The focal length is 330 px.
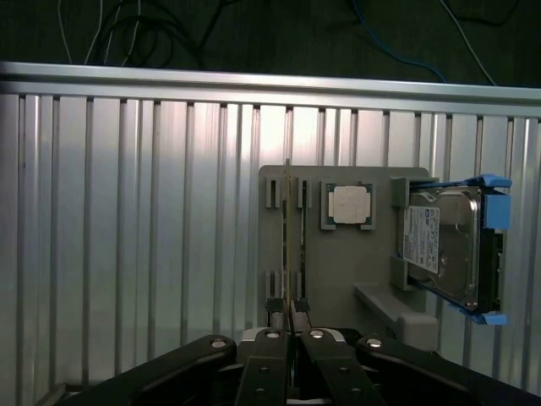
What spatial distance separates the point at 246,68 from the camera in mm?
1250

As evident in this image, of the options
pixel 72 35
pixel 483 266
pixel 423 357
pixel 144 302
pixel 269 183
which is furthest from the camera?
pixel 72 35

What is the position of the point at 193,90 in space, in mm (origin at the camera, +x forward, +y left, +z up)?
(400, 91, 141)

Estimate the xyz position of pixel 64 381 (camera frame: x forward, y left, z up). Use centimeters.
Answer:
(40.0, 24.9, -21.2)

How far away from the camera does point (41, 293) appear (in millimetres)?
399

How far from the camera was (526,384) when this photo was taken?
0.426 metres

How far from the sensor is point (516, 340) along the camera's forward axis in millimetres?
423

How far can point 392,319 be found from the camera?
291 millimetres

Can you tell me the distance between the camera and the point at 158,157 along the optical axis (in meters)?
0.401

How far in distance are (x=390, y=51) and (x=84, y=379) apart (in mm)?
1376

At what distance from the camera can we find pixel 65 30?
123.8 cm

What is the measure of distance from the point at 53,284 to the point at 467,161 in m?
0.532

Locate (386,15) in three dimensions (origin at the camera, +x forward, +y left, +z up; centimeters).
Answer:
(127.2, -45.2, 73.9)

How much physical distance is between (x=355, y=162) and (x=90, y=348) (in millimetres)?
396

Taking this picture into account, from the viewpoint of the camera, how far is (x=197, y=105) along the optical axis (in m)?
0.401

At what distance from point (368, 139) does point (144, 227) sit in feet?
0.964

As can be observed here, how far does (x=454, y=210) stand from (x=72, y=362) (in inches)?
17.95

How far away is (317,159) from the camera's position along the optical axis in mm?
406

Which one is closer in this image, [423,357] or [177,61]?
[423,357]

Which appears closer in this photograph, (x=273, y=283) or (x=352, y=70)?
(x=273, y=283)

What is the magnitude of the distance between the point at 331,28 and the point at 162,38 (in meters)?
0.642

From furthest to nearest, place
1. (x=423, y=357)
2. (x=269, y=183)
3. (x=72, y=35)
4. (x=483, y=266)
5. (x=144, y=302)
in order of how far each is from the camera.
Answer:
(x=72, y=35)
(x=144, y=302)
(x=269, y=183)
(x=483, y=266)
(x=423, y=357)

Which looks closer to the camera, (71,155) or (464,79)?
(71,155)
